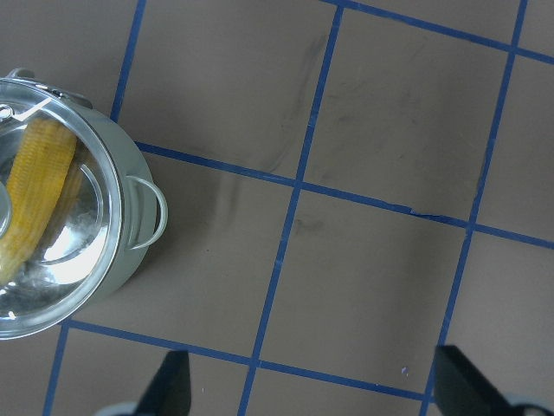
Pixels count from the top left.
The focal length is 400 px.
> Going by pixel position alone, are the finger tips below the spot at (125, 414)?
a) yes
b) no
b
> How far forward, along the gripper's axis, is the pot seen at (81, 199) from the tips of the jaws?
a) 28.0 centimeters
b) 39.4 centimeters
a
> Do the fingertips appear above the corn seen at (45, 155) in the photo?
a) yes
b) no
b
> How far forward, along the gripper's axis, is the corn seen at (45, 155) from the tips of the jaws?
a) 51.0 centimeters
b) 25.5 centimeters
b
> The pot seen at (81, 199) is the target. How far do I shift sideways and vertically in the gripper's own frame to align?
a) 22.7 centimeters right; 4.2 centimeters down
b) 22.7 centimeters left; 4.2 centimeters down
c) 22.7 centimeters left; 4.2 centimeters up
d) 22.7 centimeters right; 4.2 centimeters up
c
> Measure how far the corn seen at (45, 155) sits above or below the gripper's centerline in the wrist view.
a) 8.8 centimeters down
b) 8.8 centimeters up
b
